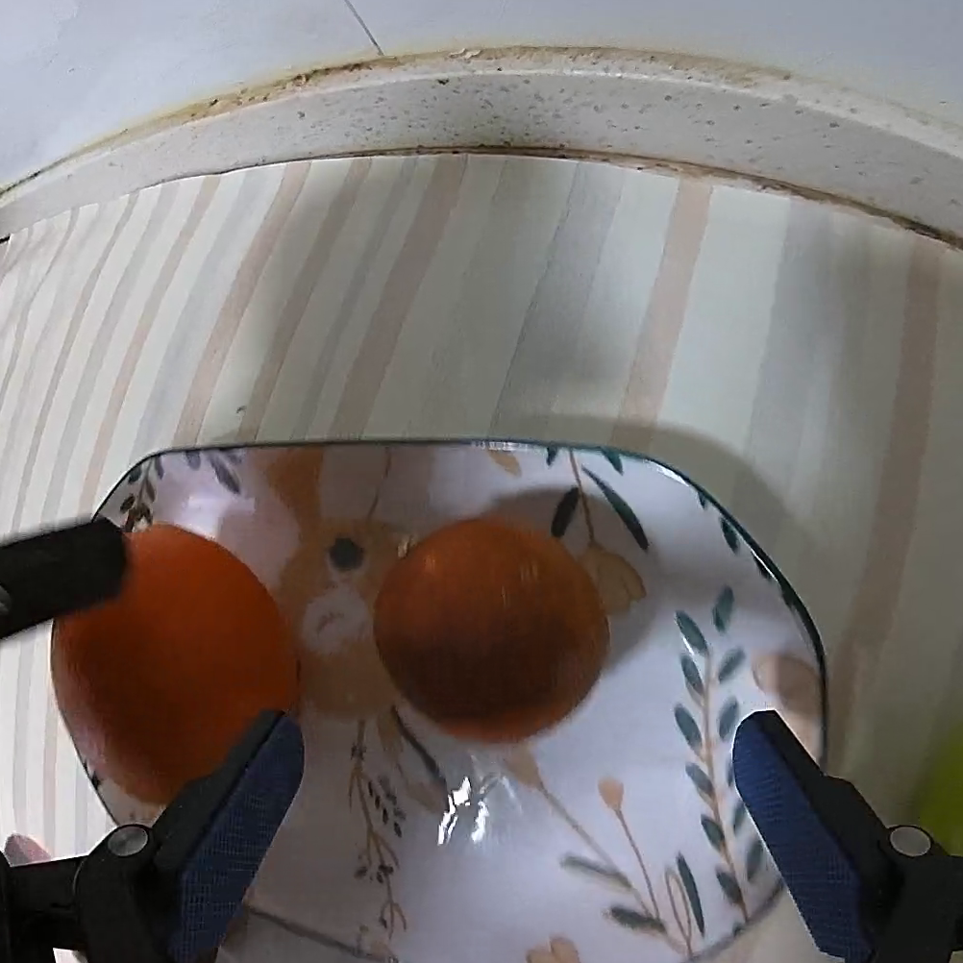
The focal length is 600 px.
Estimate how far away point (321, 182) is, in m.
0.216
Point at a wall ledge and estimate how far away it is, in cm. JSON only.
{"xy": [616, 103], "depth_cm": 15.5}
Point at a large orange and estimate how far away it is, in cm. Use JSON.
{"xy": [168, 657], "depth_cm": 12.7}
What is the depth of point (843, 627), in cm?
15.4
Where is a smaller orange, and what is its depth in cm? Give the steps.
Location: (488, 627)
Edges: (409, 548), (572, 711)
Span in pixels = sqrt((572 - 409)**2 + (711 - 548)**2) = 231 px
Real span ~ 5.1 cm
Depth = focal length * real span / span in pixels = 600 * 5.1 / 231 = 13.2 cm
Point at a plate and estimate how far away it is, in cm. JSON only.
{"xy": [723, 671], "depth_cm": 14.9}
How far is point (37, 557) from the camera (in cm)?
8.6
